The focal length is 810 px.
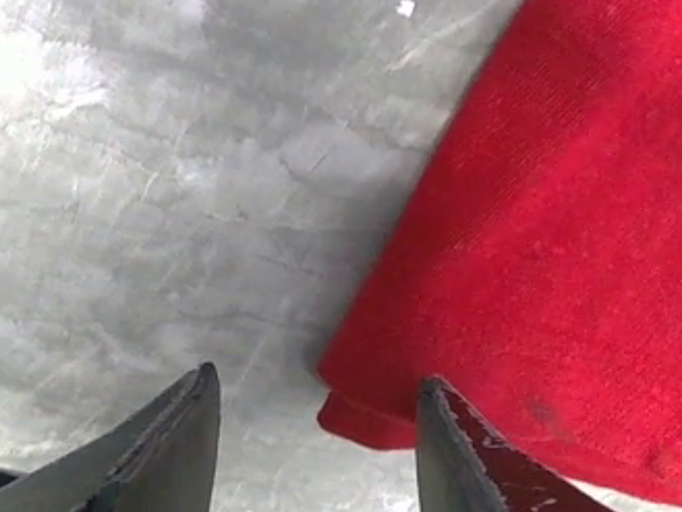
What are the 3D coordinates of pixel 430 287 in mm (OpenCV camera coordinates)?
(18, 6, 160)

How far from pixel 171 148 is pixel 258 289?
0.108ft

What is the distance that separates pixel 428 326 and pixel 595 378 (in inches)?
1.74

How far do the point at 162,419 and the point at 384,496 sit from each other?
0.092 meters

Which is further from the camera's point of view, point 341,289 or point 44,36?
point 341,289

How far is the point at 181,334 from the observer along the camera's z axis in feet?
0.517

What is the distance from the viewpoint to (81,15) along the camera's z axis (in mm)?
125

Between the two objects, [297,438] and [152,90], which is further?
[297,438]

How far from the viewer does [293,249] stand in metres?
0.153

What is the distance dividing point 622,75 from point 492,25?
0.027 m

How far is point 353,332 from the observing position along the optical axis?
16.3cm

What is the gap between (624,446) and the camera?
0.191 meters

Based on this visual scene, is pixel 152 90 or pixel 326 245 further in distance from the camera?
pixel 326 245

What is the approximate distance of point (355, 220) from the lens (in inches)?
5.99

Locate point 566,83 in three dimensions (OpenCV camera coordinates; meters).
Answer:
(0.040, -0.030, 0.145)

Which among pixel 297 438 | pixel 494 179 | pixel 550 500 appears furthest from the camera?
pixel 297 438

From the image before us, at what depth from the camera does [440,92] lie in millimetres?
142

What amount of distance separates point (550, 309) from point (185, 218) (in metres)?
0.077

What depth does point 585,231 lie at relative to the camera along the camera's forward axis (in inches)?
6.35

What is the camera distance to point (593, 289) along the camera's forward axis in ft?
0.553

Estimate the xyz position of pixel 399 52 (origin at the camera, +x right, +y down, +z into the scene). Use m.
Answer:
(0.010, -0.034, 0.137)

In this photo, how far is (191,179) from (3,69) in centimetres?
3.4

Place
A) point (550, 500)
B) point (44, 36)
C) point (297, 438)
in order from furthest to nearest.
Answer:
1. point (297, 438)
2. point (44, 36)
3. point (550, 500)
